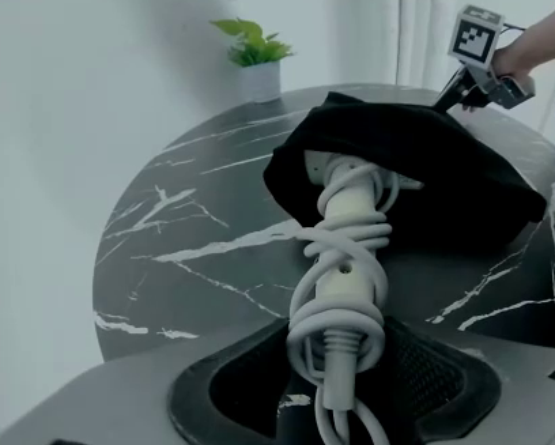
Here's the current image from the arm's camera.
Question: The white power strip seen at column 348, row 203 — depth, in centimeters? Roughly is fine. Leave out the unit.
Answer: 10

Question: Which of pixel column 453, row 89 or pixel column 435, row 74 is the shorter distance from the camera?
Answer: pixel column 453, row 89

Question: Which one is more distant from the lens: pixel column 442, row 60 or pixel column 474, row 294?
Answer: pixel column 442, row 60

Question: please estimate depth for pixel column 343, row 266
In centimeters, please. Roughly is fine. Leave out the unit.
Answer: 9

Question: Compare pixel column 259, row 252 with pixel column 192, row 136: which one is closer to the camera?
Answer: pixel column 259, row 252

